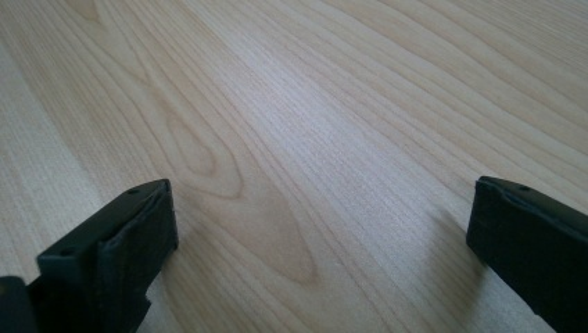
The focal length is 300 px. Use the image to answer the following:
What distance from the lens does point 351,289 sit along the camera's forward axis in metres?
0.090

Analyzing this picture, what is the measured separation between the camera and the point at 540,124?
0.116 metres

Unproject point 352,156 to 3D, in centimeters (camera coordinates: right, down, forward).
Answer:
(2.2, -0.4, 11.0)

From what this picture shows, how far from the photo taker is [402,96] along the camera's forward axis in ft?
0.402

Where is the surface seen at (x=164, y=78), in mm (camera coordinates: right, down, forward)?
(-55, -37, 127)

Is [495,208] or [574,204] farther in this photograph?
[574,204]

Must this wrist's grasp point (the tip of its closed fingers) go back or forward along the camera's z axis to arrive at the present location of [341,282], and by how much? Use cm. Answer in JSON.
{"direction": "back", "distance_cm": 2.2}

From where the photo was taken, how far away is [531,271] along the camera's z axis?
0.065 metres

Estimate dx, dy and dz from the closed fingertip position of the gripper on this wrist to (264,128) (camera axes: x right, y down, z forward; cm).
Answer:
(-2.0, -2.1, 0.3)

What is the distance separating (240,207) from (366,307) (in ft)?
0.163

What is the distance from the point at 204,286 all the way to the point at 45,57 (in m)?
0.127

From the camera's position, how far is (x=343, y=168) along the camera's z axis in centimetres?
10.8

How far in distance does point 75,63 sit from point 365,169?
0.133 m

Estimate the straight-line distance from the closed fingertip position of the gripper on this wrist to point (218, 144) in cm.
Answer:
4.0

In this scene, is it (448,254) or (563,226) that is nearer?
(563,226)

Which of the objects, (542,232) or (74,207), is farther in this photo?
(74,207)

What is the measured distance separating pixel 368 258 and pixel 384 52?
0.299ft

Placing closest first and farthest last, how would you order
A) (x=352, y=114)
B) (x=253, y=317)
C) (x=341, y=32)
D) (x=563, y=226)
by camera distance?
(x=563, y=226)
(x=253, y=317)
(x=352, y=114)
(x=341, y=32)

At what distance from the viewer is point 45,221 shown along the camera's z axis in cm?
9.9

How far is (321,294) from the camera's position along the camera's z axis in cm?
8.9

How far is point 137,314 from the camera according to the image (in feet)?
0.215

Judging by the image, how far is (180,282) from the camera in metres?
0.090

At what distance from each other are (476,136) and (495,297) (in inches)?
2.24

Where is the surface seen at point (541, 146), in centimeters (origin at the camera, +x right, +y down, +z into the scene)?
(9.3, -0.7, 11.2)

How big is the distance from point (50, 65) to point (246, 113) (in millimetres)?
91

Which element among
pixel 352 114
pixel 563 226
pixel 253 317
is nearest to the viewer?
pixel 563 226

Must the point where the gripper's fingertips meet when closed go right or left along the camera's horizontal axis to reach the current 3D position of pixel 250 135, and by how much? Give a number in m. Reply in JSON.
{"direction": "left", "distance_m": 0.025}
